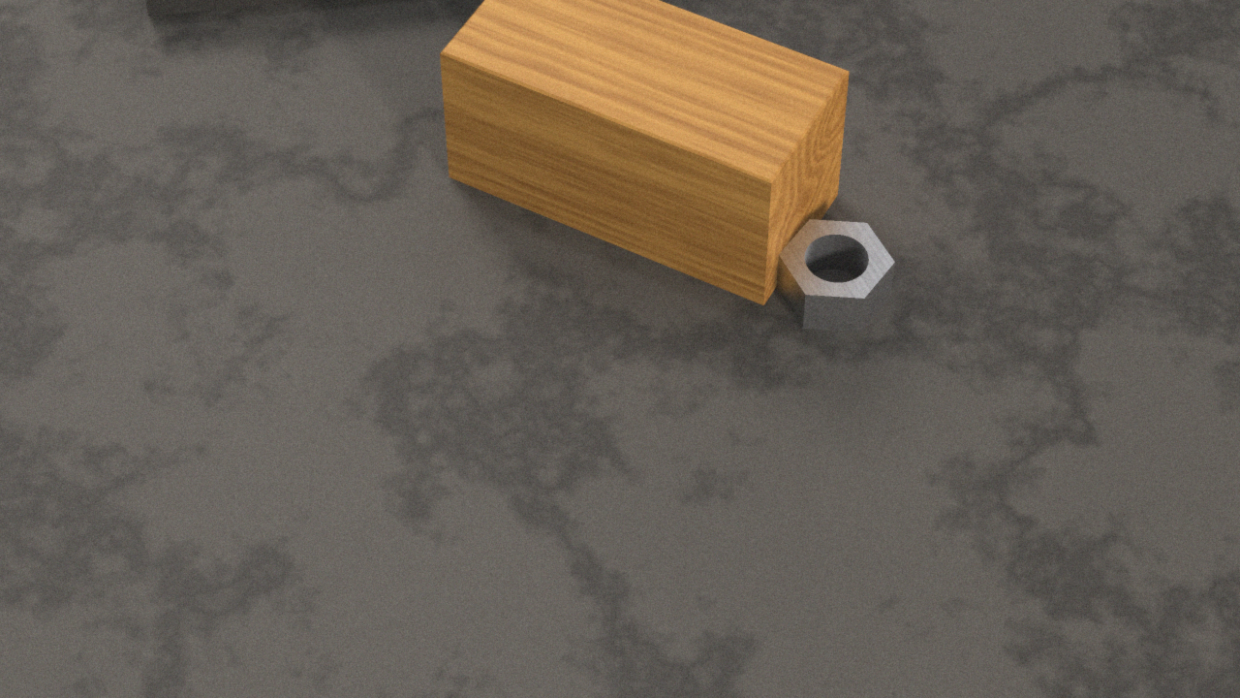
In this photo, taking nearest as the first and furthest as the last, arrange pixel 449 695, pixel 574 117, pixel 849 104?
pixel 449 695, pixel 574 117, pixel 849 104

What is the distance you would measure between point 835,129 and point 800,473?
0.305 feet

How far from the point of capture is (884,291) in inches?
26.50

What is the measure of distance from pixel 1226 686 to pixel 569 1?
0.785ft

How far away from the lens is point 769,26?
2.438ft

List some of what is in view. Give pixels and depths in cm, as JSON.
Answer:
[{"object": "nut", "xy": [841, 254], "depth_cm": 68.1}]

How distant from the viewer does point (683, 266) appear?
0.682m

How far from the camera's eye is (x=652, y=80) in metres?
0.663

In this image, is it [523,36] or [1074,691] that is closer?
[1074,691]

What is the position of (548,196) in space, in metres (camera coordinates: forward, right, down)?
(0.689, -0.019, -0.040)

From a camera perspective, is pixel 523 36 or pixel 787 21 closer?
pixel 523 36

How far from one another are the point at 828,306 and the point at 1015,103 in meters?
0.099

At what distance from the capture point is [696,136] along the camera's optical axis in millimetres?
650

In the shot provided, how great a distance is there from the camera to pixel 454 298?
2.229ft

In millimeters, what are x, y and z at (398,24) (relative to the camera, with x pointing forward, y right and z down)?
(744, -63, -92)

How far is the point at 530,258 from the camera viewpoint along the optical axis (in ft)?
2.257

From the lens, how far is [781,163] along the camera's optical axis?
0.645 m

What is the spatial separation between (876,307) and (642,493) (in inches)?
3.25
